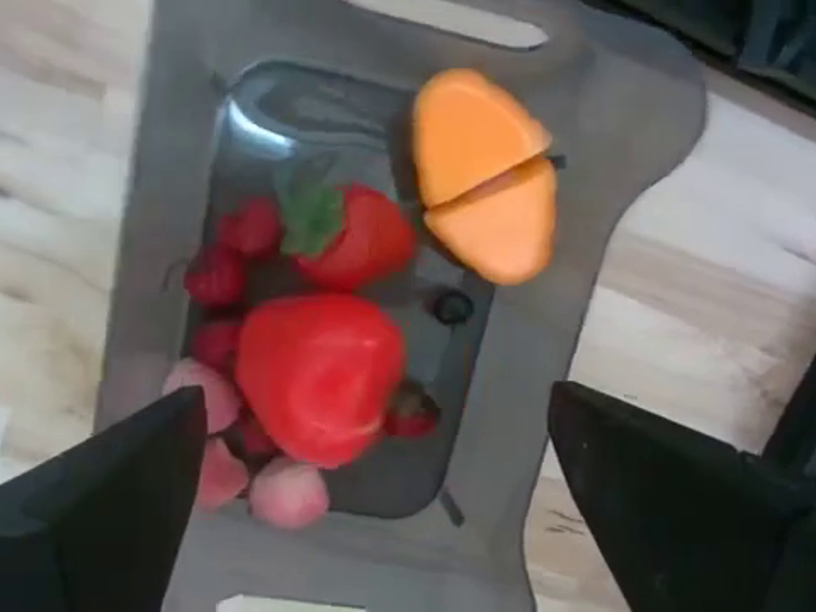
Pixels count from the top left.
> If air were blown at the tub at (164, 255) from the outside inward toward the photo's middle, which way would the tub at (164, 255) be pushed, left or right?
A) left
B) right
B) right
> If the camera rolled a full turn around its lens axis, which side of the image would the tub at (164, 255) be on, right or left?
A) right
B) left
B) left
